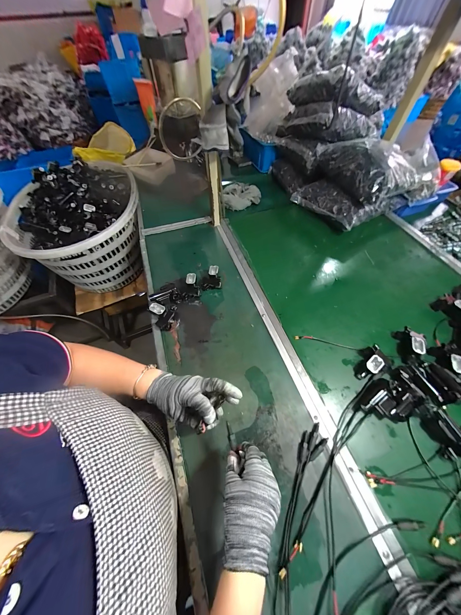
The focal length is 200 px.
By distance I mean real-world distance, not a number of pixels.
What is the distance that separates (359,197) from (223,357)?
2.258ft

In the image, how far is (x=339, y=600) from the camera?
0.958 feet

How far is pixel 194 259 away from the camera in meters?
0.678

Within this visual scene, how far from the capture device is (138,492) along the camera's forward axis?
0.212 meters

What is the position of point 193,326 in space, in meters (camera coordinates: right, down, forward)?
(-0.098, 0.049, 0.536)

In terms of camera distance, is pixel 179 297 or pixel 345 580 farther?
pixel 179 297

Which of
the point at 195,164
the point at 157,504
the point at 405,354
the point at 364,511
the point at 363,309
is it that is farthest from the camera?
the point at 195,164

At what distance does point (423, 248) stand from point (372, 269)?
0.235 metres

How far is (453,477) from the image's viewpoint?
37.1 centimetres

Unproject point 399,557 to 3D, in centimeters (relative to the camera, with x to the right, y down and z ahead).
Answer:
(26.1, 38.8, 31.5)

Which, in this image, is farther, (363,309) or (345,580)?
(363,309)

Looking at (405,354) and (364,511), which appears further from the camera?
(405,354)

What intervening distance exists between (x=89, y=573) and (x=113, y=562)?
1.8cm

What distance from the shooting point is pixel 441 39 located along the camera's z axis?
56.2 centimetres

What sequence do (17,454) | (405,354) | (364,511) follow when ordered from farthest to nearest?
1. (405,354)
2. (364,511)
3. (17,454)

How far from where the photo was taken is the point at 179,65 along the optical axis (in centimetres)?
55.7

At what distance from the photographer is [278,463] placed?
0.384 m

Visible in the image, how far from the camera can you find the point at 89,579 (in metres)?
0.150

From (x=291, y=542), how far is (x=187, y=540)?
0.541 feet

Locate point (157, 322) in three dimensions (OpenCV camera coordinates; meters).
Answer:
(-0.189, 0.040, 0.525)

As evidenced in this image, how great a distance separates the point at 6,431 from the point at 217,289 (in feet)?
1.593

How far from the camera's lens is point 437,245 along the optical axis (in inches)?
27.69

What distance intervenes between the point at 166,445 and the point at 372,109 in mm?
1309
